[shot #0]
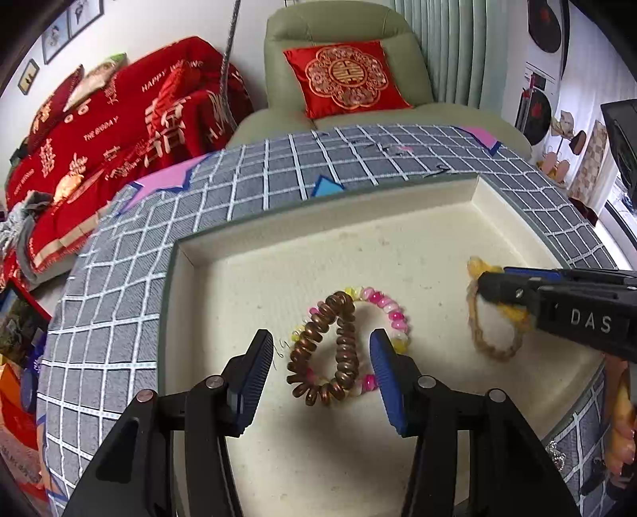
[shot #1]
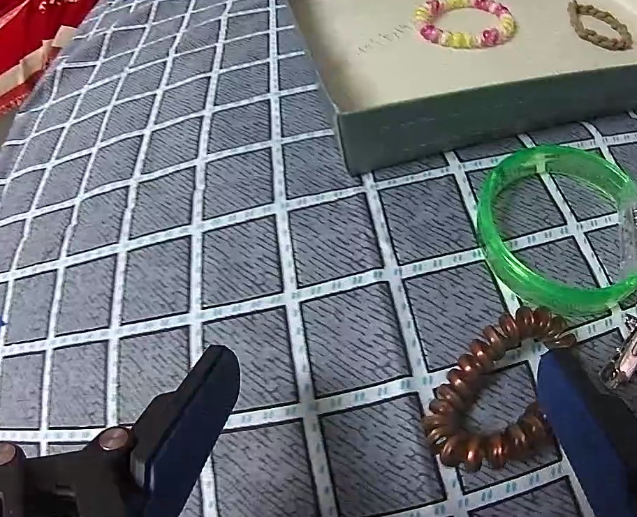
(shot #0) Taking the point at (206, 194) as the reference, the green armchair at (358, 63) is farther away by 40.8 cm.
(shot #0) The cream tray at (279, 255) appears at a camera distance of 18.8 cm.
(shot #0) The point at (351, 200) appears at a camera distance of 18.6 cm.
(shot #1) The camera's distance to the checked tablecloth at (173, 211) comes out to 19.3 cm.
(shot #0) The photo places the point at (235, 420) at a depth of 6.4 cm.
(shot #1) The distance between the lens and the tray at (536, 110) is 17.0 cm.
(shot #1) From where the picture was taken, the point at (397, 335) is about 14.3 cm away.
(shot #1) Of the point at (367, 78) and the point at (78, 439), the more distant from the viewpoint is the point at (367, 78).
